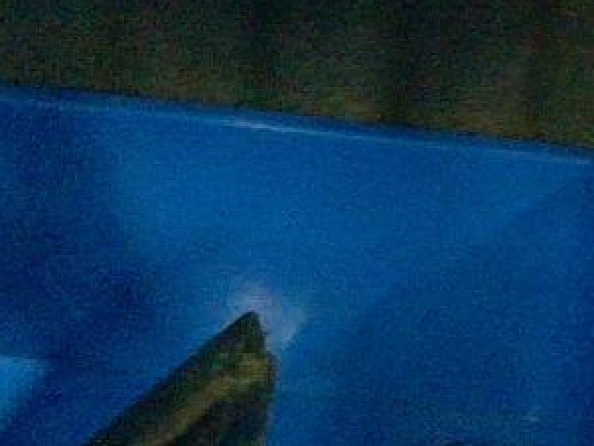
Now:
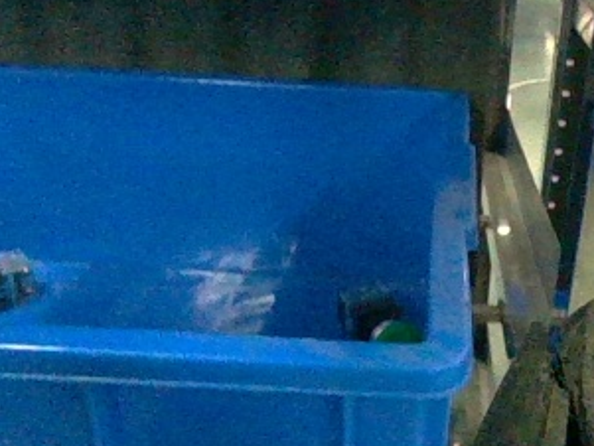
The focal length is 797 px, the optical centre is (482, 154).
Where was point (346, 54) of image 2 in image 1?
[435, 84]
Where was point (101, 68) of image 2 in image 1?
[63, 87]
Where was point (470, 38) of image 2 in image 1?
out of view
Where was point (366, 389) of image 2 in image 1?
out of view
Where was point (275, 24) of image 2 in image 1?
[326, 34]
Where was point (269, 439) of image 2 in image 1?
out of view
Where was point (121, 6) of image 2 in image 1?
out of view
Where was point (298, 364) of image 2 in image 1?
out of view
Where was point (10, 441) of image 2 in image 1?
out of view
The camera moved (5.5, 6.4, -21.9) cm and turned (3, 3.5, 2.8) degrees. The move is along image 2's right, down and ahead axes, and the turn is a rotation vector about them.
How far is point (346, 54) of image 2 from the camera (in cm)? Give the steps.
Same point in image 1: (435, 84)
Lens distortion: small
With the camera's turn undone = (435, 84) rotated by (-3, -3.5, -2.8) degrees = (384, 129)
Shift in y = 129 - 54 = 75 px
Pixels from centre = 129 - 154 = -25 px
Depth = (focal length · move down - pixels from centre · move ahead) / shift = (797 · 6.4 - (-25) · (-21.9)) / 75 = (5100.8 - 547.5) / 75 = 4553.3 / 75 = 60.7 cm
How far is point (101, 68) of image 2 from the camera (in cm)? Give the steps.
Same point in image 1: (63, 87)
Lens distortion: small
With the camera's turn undone = (63, 87) rotated by (-3, -3.5, -2.8) degrees = (-2, 150)
Shift in x = -2 - 101 = -103 px
Pixels from centre = -2 - 482 = -484 px
Depth = (focal length · move right - pixels from centre · move ahead) / shift = (797 · 5.5 - (-484) · (-21.9)) / (-103) = (4383.5 - 10599.6) / (-103) = -6216.1 / (-103) = 60.4 cm
